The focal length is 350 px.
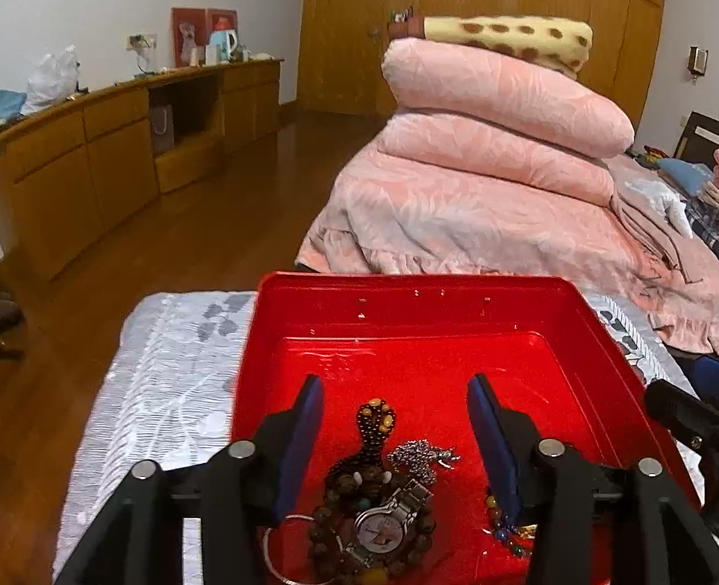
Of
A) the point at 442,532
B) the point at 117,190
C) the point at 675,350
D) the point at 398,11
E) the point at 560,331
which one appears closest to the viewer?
the point at 442,532

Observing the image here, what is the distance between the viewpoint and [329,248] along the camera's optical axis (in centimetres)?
73.7

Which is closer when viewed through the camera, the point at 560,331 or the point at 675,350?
the point at 560,331

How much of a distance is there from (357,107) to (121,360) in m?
3.676

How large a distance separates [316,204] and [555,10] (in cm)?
272.4

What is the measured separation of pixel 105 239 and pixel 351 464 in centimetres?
156.9

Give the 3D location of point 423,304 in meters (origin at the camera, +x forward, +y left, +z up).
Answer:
(0.268, -0.049, -0.010)

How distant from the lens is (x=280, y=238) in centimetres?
133.4

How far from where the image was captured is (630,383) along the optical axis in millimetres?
180

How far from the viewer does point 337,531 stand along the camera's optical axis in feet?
0.518

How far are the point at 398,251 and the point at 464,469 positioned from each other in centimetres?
52.8

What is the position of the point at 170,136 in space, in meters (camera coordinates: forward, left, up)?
(1.481, 0.996, 0.789)

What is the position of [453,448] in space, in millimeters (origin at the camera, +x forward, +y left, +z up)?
(210, -60, -104)

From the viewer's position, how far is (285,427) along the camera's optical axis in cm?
8.9

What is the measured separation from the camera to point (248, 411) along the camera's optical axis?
0.576 feet

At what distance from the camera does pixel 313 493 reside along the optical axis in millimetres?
185

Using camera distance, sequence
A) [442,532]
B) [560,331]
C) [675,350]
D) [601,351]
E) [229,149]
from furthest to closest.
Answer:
[229,149] → [675,350] → [560,331] → [601,351] → [442,532]

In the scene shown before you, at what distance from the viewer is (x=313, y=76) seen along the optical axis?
3.247m

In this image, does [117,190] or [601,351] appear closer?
[601,351]

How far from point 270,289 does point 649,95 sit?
3665mm

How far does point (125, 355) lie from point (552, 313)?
378 mm

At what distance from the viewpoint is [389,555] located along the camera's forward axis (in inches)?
5.81

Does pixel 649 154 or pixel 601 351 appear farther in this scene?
pixel 649 154
